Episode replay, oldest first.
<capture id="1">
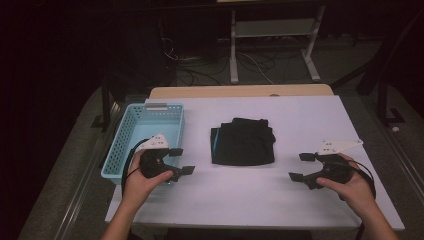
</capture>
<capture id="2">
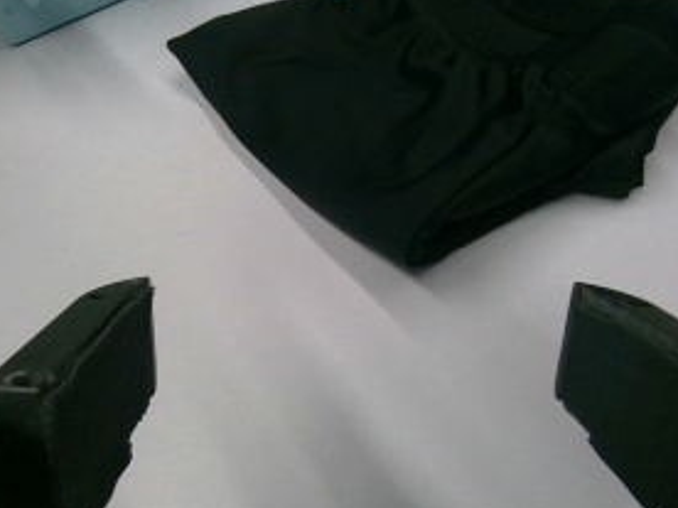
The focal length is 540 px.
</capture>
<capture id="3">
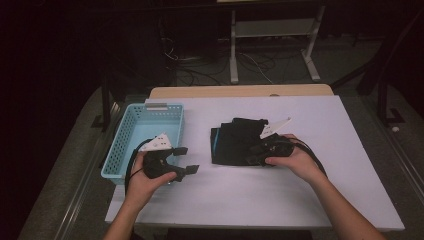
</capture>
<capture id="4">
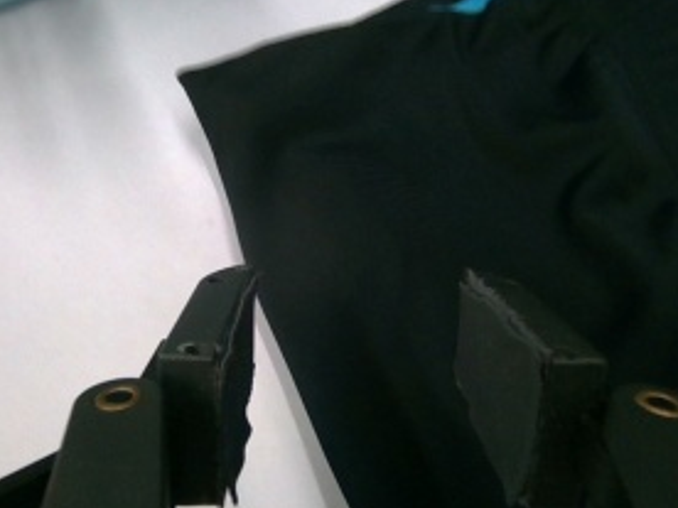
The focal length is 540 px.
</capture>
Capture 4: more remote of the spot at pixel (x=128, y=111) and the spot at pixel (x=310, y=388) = the spot at pixel (x=128, y=111)
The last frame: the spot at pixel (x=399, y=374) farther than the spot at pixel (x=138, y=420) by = 0.07 m
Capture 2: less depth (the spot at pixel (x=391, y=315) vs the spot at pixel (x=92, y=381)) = the spot at pixel (x=92, y=381)
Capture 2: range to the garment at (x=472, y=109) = 0.23 m
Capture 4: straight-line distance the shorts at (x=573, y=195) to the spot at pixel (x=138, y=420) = 0.13 m
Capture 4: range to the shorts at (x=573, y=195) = 0.15 m
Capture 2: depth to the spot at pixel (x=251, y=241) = 0.22 m
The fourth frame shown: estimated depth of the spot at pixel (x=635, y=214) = 0.14 m
